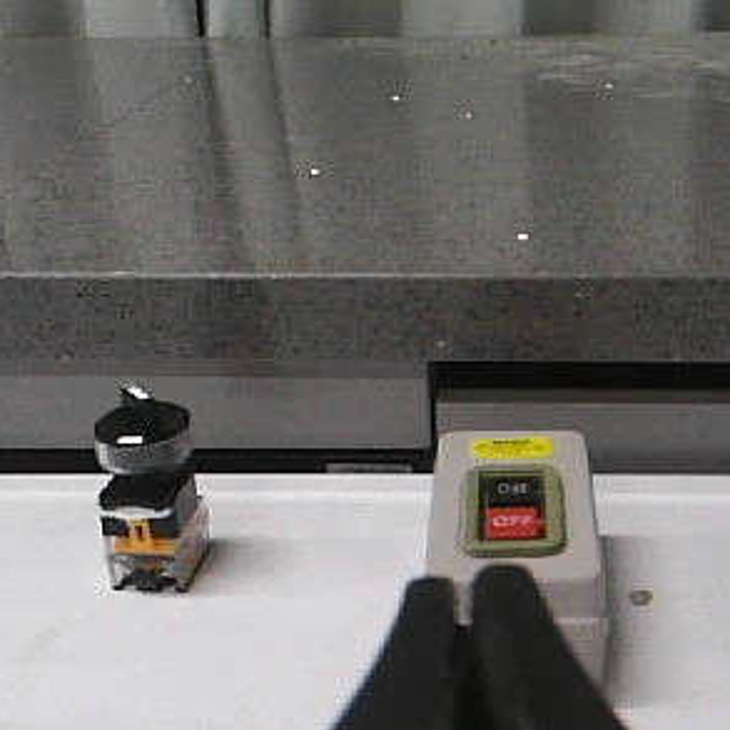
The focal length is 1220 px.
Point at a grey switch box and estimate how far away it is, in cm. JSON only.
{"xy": [514, 494], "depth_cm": 42.3}
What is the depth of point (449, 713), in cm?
8.6
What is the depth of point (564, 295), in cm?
49.8
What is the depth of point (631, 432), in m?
0.538
